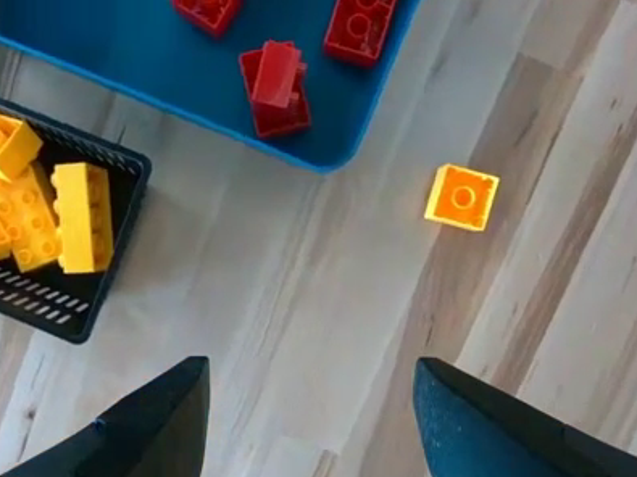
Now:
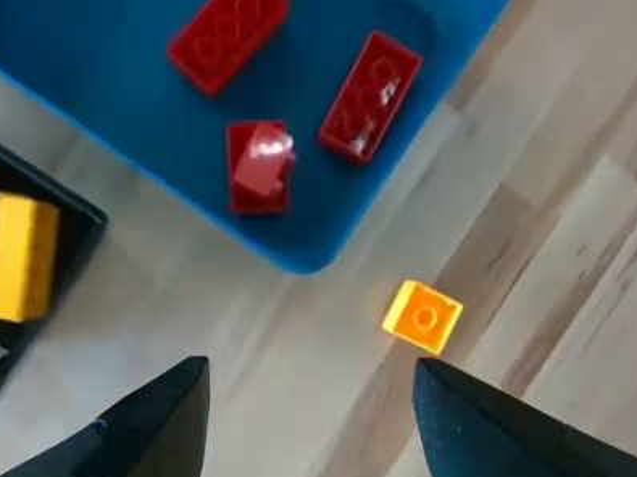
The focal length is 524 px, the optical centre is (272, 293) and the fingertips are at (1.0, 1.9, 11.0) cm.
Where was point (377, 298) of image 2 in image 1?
[415, 191]
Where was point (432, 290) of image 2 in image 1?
[466, 169]
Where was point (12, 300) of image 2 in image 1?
[82, 255]
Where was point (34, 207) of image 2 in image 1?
[87, 169]
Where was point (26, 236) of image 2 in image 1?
[83, 196]
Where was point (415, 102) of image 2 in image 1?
out of view
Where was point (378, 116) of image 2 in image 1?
[378, 15]
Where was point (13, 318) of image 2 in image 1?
[87, 269]
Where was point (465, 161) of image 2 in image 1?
[475, 41]
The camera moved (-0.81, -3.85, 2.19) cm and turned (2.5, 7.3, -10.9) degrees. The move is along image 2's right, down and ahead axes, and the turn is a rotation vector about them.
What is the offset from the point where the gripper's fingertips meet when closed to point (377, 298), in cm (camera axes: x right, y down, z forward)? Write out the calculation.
In image 1: (415, 191)
Lens distortion: small
Corrected for the turn = (415, 191) rotated by (-2.5, -7.3, 10.9) degrees = (359, 239)
Disparity in y = 239 − 298 = -59 px
Pixels from centre = 239 − 293 = -54 px
Depth = (focal length × move down − pixels from centre × move ahead) ÷ disparity = (524 × (-3.85) − (-54) × 2.19) ÷ (-59) = (-2017.4 − (-118.26)) ÷ (-59) = -1899.14 ÷ (-59) = 32.2 cm
Right of the camera = (x − centre x) × depth ÷ focal length = (377 − 272) × 32.2 ÷ 524 = 6.5 cm
Down from the camera = (y − centre y) × depth ÷ focal length = (298 − 293) × 32.2 ÷ 524 = 0.3 cm
Offset = (right, down, depth) − fingertips = (6.5, 0.3, 32.2) − (1.0, 1.9, 11.0) = (5.5, -1.6, 21.2) cm
If I closed now, would that point be between the fingertips? no
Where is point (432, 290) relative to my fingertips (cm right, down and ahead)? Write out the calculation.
In image 1: (466, 169)
Lens distortion: small
Corrected for the turn = (466, 169) rotated by (-2.5, -7.3, 10.9) degrees = (409, 228)
Disparity in y = 228 − 290 = -62 px
Pixels from centre = 228 − 293 = -65 px
Depth = (focal length × move down − pixels from centre × move ahead) ÷ disparity = (524 × (-3.85) − (-65) × 2.19) ÷ (-62) = (-2017.4 − (-142.35)) ÷ (-62) = -1875.05 ÷ (-62) = 30.2 cm
Right of the camera = (x − centre x) × depth ÷ focal length = (432 − 272) × 30.2 ÷ 524 = 9.2 cm
Down from the camera = (y − centre y) × depth ÷ focal length = (290 − 293) × 30.2 ÷ 524 = -0.2 cm
Offset = (right, down, depth) − fingertips = (9.2, -0.2, 30.2) − (1.0, 1.9, 11.0) = (8.2, -2.1, 19.2) cm
If I closed now, would that point be between the fingertips? no
